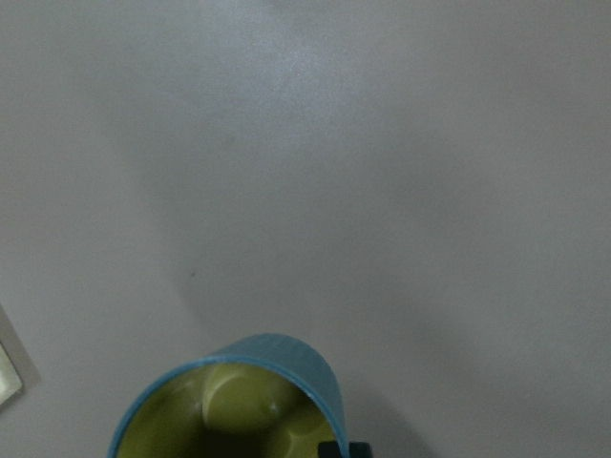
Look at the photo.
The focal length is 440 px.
How far does the camera sit from pixel <271, 270>?
A: 35.0 centimeters
B: 9.1 centimeters
C: 68.6 centimeters
D: 17.9 centimeters
-> A: 35.0 centimeters
Estimate the camera's range to pixel <213, 100>.
A: 36.9 centimeters
B: 111.9 centimeters
C: 194.8 centimeters
D: 64.3 centimeters
-> A: 36.9 centimeters
Where along the depth axis is pixel <434, 293>, counting from the camera?
A: 32.0 centimeters
B: 21.1 centimeters
-> A: 32.0 centimeters
What depth would a depth sensor at the camera report for pixel <574, 88>?
A: 15.7 centimeters
B: 30.4 centimeters
C: 59.1 centimeters
-> B: 30.4 centimeters
In the actual world, pixel <213, 100> is how far from pixel <583, 180>?
A: 28.5 centimeters
B: 41.9 centimeters
C: 61.6 centimeters
D: 19.4 centimeters
-> A: 28.5 centimeters
Pixel <559, 60> — depth?
A: 15.3 centimeters
B: 30.7 centimeters
-> B: 30.7 centimeters
distance camera pixel <583, 180>
A: 18.4 centimeters
B: 48.8 centimeters
C: 79.3 centimeters
D: 30.0 centimeters
-> D: 30.0 centimeters
distance from camera to pixel <296, 321>?
A: 34.4 centimeters
B: 18.0 centimeters
-> A: 34.4 centimeters
